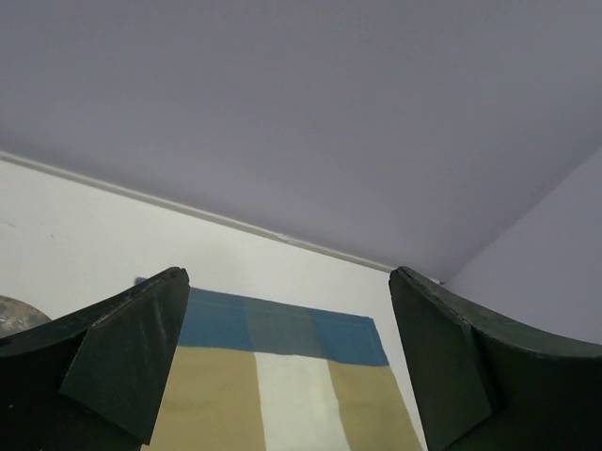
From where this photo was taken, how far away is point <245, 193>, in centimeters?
75.6 centimeters
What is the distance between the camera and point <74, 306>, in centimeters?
47.8 centimeters
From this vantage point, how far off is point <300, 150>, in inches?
27.9 inches
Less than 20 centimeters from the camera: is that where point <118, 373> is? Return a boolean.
True
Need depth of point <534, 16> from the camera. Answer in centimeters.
60.3 centimeters
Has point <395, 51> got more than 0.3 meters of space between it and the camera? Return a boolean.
True
